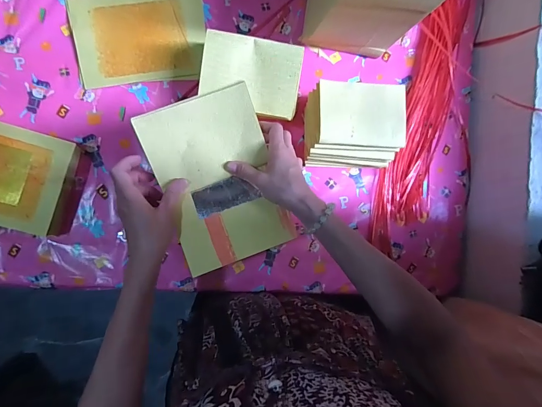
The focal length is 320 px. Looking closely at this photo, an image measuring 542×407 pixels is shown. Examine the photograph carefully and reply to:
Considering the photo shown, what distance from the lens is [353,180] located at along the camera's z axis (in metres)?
0.66

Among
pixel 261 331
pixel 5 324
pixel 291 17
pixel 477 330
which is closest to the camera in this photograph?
pixel 261 331

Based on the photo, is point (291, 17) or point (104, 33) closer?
point (104, 33)

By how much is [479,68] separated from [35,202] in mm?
881

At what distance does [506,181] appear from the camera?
0.61 metres

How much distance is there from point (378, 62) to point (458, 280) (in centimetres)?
48.2

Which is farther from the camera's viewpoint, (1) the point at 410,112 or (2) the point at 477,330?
(1) the point at 410,112

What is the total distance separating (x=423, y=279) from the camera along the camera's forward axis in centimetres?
67.5

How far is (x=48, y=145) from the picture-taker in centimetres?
52.2

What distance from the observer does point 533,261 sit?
55.5 centimetres

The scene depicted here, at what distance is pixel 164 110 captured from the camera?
1.398 feet

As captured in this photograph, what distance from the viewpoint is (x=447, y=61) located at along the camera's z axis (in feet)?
2.21

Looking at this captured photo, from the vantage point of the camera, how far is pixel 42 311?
54.14 inches

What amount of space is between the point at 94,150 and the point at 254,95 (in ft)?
0.99

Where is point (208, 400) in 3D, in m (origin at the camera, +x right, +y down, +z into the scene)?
(-0.058, 0.180, 0.291)

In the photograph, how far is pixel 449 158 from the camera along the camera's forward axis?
0.69 meters

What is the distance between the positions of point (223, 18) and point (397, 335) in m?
0.61

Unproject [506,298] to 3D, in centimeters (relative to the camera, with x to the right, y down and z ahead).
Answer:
(42.4, 17.1, 58.5)

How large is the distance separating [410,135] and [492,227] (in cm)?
23.8

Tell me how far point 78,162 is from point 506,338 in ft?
2.50

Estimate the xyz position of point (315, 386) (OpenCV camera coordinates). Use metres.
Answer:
(0.040, 0.163, 0.284)

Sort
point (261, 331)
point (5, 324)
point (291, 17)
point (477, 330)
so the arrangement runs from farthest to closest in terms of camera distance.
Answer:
point (5, 324)
point (291, 17)
point (477, 330)
point (261, 331)

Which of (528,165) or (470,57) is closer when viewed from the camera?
(528,165)
